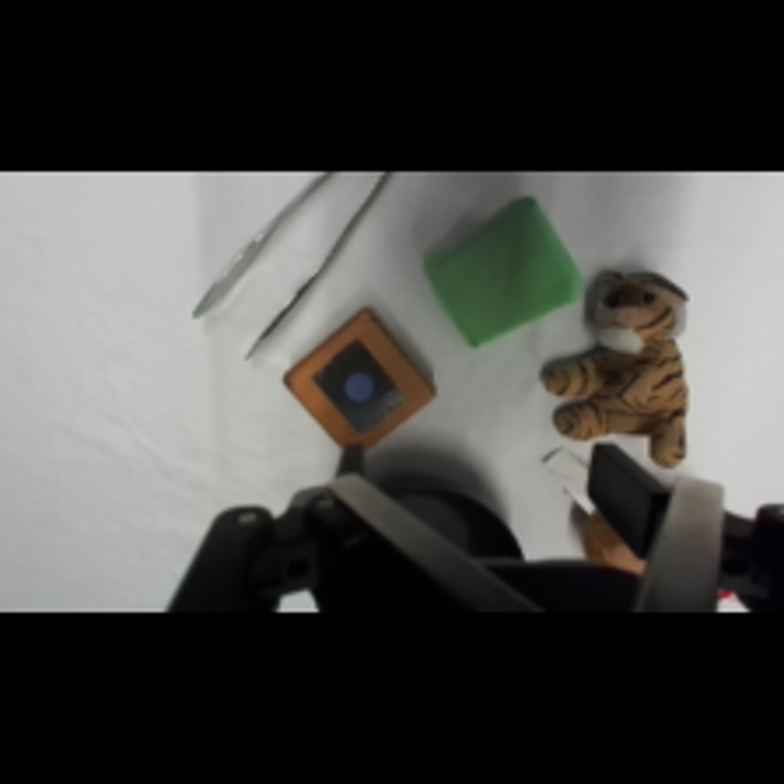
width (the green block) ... 9.3 cm
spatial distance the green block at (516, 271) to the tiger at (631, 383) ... 12.4 cm
